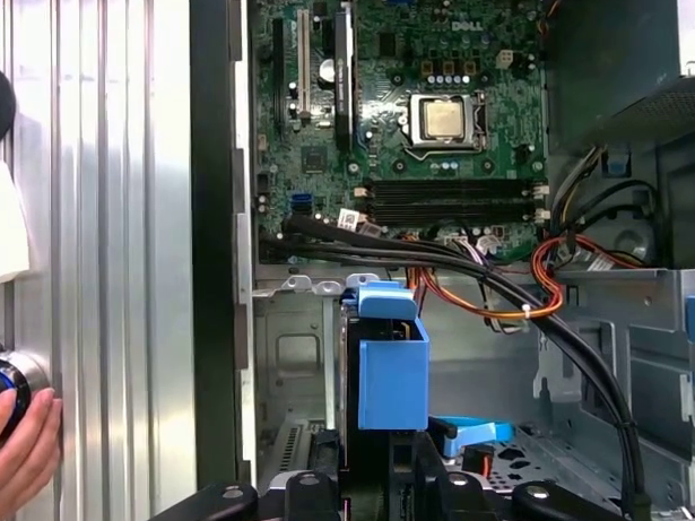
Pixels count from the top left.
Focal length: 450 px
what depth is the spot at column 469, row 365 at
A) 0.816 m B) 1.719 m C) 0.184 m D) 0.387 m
D
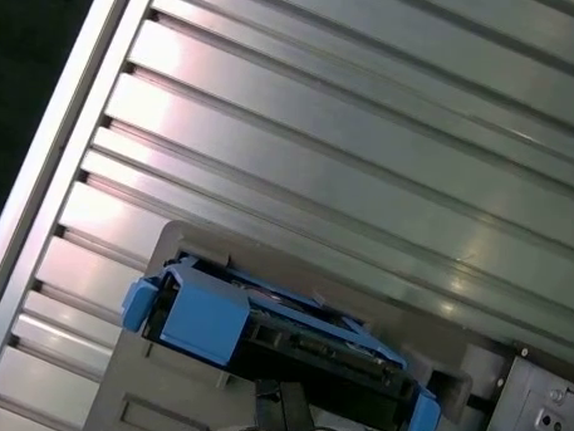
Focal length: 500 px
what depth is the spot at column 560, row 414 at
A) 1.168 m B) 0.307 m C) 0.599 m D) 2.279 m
B
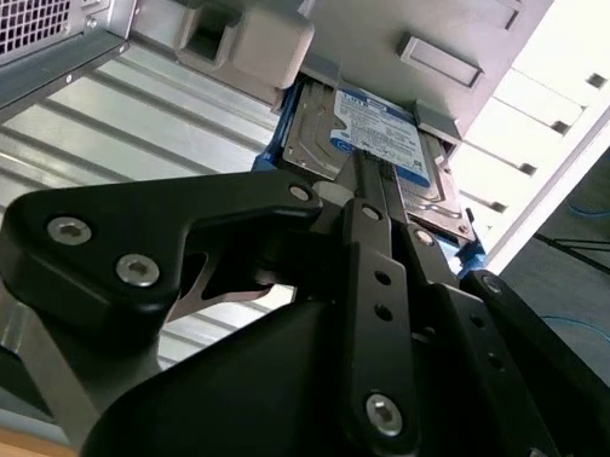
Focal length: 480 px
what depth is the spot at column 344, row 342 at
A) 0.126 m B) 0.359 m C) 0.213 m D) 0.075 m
D
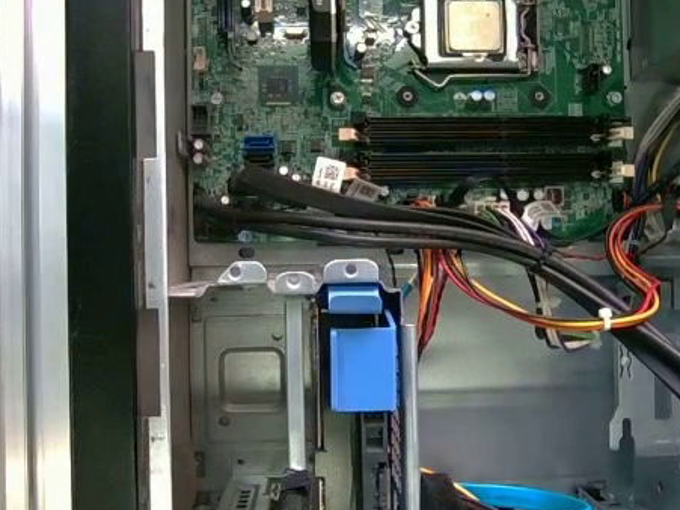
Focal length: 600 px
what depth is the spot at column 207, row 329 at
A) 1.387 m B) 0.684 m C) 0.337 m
C
